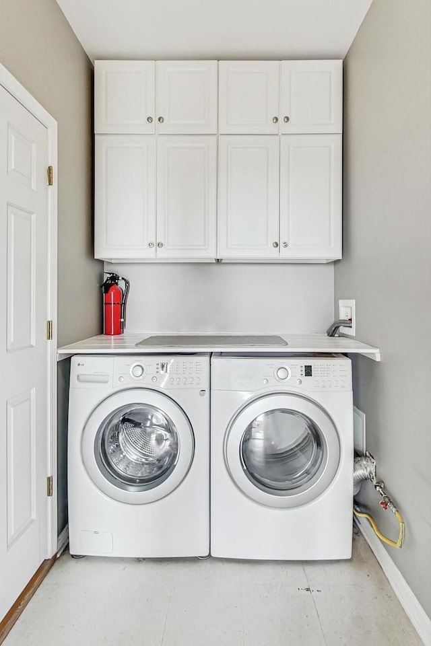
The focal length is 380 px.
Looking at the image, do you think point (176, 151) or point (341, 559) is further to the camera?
point (176, 151)

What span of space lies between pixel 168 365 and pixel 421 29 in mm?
1582

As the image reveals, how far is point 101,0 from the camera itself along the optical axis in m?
1.70

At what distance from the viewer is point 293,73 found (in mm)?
2062

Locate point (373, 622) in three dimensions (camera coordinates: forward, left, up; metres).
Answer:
(1.40, -0.59, -1.12)

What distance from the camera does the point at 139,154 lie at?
2094 mm

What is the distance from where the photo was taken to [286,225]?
2.10 m

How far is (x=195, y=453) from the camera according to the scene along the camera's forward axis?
1.69 metres

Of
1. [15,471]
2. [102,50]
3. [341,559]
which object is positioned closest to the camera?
[15,471]

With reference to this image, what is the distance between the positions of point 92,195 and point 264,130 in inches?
41.5

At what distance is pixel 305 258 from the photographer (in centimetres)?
213

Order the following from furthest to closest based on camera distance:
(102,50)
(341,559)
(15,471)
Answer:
(102,50) > (341,559) > (15,471)

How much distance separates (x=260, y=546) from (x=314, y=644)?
1.35 ft

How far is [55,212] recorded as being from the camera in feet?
5.54

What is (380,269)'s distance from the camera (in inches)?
66.3

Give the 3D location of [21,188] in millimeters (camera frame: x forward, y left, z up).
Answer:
(1445, 748, 517)

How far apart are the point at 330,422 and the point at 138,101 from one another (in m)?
1.96

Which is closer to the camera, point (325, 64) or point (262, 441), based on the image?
point (262, 441)

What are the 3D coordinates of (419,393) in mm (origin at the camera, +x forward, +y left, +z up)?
(1374, -746, -258)

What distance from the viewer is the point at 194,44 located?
2.00m

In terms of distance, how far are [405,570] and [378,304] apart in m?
1.09

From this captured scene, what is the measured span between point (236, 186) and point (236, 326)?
859 mm

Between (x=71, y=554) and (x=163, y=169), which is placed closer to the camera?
(x=71, y=554)
